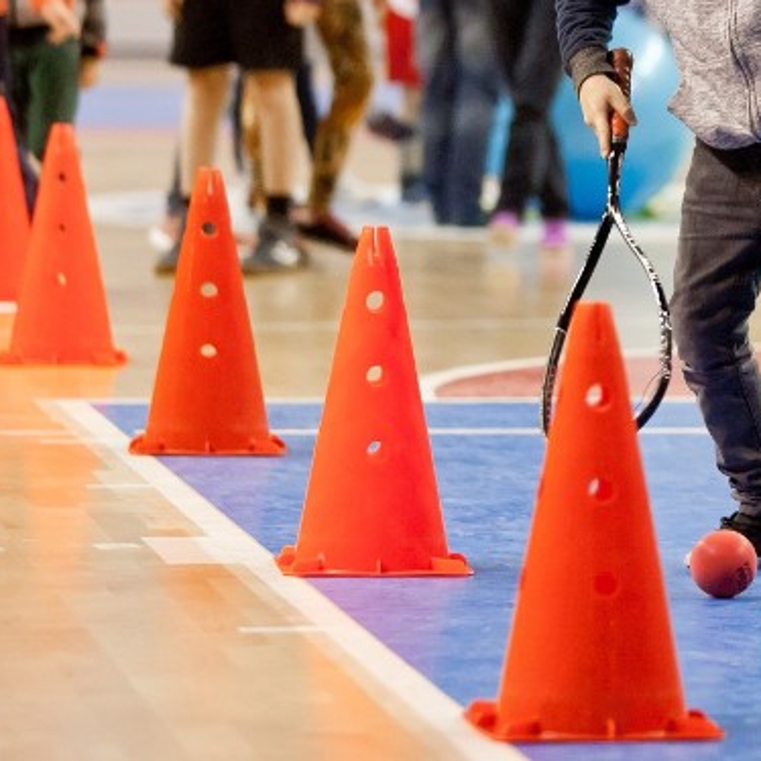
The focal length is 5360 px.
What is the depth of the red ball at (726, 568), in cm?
916.5
